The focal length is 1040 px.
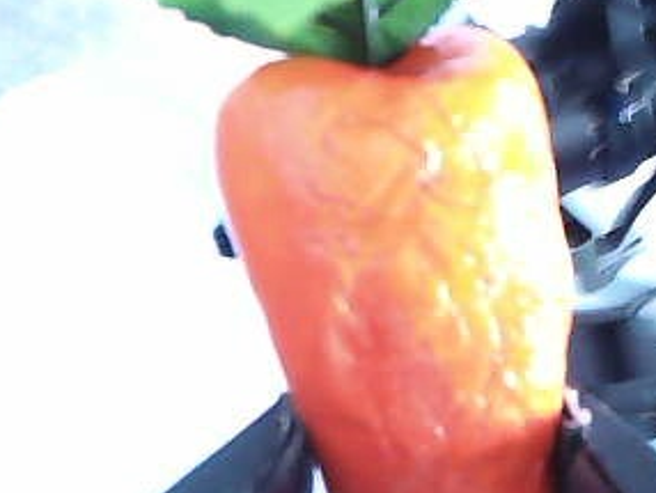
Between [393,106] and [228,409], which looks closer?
[393,106]

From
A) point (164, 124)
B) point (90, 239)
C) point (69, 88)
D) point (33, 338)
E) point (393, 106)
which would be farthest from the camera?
point (164, 124)

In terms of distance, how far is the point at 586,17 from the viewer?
0.372 meters

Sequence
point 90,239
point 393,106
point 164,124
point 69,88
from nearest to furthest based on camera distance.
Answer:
1. point 393,106
2. point 90,239
3. point 69,88
4. point 164,124

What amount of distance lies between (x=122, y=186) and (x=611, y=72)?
0.766ft

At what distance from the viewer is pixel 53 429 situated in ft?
1.322

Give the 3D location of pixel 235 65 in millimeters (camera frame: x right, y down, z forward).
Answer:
(-54, -107, 617)

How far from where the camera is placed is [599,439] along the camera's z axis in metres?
0.118

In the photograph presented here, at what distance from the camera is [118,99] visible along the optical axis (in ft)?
1.704

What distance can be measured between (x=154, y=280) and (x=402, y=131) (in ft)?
1.264

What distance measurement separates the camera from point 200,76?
1.913 ft

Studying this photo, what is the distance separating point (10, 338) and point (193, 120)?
0.187 metres

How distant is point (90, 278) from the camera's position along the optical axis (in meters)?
0.452

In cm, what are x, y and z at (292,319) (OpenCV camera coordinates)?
(-0.4, 0.8, 11.6)

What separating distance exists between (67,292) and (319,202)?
1.141 feet

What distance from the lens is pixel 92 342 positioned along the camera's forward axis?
0.437 m

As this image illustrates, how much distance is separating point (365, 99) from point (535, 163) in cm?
2.2

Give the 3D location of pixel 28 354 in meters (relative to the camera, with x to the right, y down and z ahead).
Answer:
(-0.112, 0.041, 0.411)

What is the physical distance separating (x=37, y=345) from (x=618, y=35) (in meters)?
0.248

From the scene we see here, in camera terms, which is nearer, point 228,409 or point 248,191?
point 248,191

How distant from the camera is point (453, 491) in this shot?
0.120m

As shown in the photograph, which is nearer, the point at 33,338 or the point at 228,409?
the point at 33,338

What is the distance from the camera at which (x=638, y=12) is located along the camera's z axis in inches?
14.14
